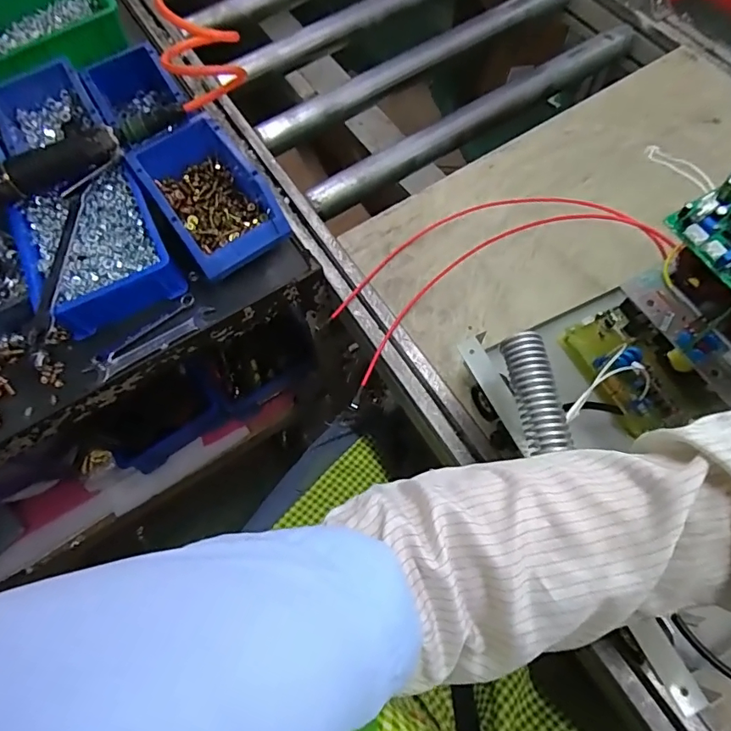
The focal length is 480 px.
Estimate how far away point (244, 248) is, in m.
0.535
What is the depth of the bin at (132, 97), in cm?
62.9
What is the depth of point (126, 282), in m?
0.524
